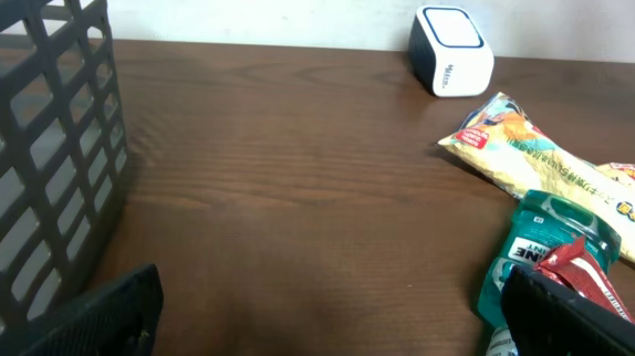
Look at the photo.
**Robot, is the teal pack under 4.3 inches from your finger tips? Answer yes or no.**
no

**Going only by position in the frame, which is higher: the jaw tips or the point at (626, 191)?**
the point at (626, 191)

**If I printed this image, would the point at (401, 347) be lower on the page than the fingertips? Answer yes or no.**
yes

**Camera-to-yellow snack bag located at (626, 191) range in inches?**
11.6 inches

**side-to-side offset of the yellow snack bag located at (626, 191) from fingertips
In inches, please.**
right 9.8 inches

